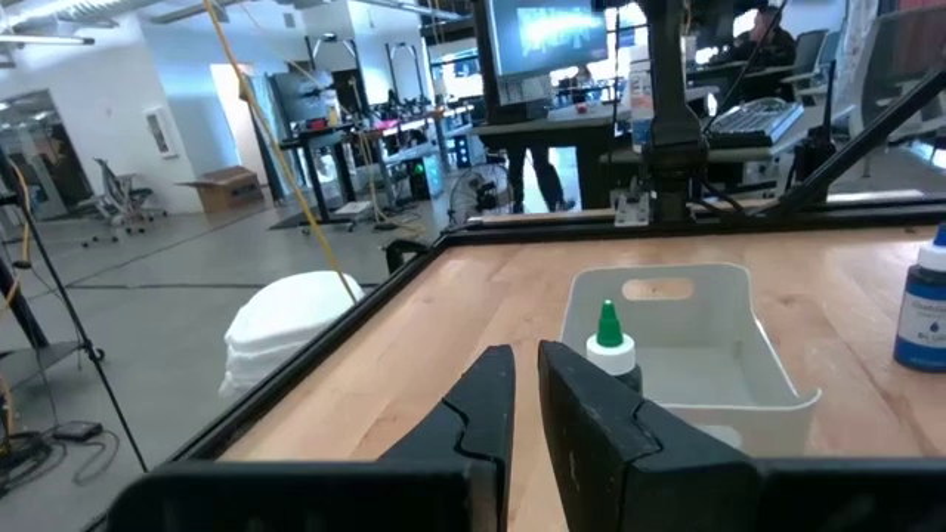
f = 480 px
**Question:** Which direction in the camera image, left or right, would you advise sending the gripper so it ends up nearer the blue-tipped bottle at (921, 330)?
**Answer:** right

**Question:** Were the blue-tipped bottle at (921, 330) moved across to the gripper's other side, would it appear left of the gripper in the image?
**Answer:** yes

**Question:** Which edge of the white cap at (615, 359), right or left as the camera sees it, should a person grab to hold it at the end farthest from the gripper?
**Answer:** right

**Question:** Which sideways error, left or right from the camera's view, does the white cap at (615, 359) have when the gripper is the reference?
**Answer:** right

